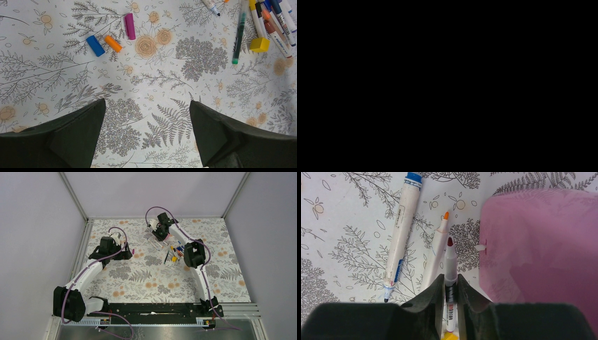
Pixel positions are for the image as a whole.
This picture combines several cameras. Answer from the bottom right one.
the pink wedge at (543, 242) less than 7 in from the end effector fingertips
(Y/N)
Y
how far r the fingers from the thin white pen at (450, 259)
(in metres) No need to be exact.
0.03 m
